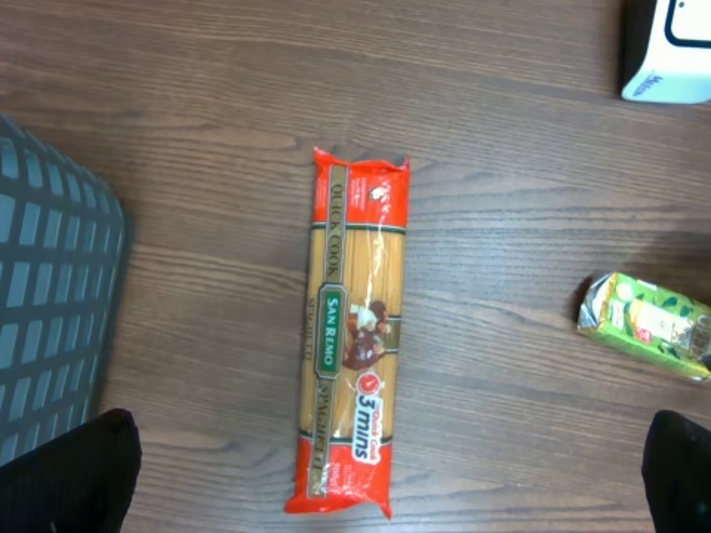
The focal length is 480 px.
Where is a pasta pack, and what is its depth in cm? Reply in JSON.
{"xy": [360, 206], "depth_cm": 40.9}
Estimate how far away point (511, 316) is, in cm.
44.4
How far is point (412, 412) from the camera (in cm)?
43.9
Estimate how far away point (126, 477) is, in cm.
9.7
